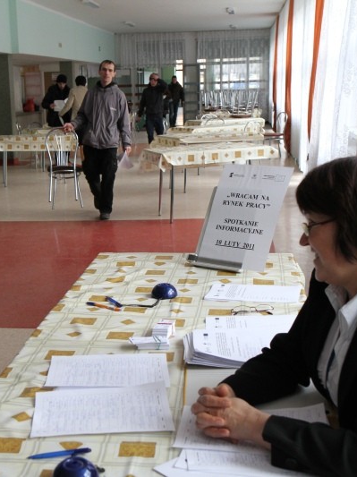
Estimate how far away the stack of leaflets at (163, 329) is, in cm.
180.7
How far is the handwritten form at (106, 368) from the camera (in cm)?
159.6
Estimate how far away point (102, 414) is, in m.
1.396
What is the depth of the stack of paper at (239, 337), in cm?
173.0
